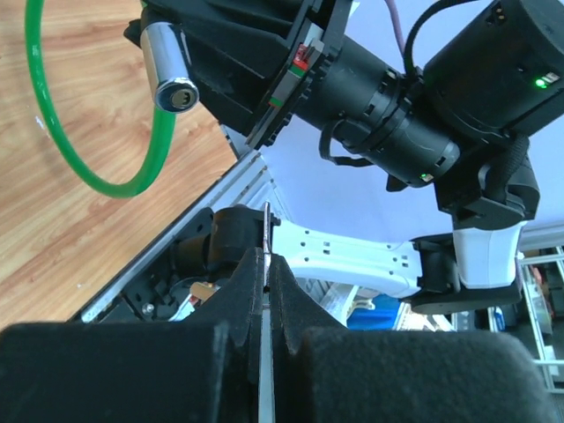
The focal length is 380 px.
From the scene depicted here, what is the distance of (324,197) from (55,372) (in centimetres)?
74.2

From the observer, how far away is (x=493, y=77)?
19.0 cm

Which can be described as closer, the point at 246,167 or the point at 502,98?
the point at 502,98

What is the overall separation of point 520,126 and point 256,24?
15.8 cm

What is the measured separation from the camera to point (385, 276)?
0.45 meters

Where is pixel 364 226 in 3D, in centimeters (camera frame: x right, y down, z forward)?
(16.4, 3.1, 76.8)

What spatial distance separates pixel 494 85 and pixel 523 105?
0.02 metres

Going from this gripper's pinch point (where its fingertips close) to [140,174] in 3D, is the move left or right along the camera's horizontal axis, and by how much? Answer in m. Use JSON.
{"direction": "left", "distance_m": 0.086}

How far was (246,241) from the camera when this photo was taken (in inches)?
16.49

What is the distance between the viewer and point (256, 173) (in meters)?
0.73

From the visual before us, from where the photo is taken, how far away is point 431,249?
0.48 meters

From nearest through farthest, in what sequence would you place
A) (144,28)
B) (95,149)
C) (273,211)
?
(144,28) → (95,149) → (273,211)

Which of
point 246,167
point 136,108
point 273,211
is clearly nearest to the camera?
point 136,108

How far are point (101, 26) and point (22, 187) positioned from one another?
251 millimetres

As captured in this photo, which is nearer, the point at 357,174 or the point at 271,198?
the point at 357,174

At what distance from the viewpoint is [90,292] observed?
395 mm

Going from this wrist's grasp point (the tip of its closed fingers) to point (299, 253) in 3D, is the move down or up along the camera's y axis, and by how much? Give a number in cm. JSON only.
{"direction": "down", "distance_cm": 2.7}

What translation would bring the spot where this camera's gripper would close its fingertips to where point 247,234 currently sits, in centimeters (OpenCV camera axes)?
(-3.3, 0.6, 27.3)

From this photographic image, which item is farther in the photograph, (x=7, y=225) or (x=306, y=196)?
(x=306, y=196)

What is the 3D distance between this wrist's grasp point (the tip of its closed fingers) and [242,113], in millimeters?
102

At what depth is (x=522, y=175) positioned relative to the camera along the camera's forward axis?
0.25 meters

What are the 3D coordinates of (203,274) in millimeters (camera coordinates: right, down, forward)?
(-97, 78, 465)

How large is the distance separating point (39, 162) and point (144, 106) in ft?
0.59

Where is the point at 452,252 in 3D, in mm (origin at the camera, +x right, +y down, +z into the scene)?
(212, 51, 480)

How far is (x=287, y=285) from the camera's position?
0.10 meters

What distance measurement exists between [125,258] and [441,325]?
717 millimetres

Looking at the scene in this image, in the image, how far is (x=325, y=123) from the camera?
0.24 metres
